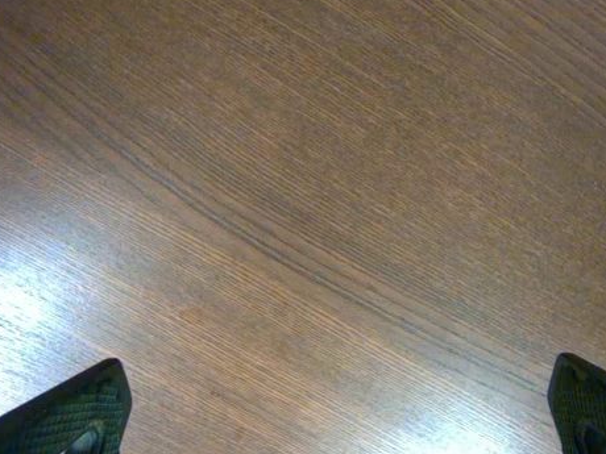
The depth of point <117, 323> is 0.273 m.
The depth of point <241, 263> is 0.259 m.
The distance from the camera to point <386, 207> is 0.245 m.
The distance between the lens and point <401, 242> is 0.247 m.
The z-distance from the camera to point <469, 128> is 0.233 m.
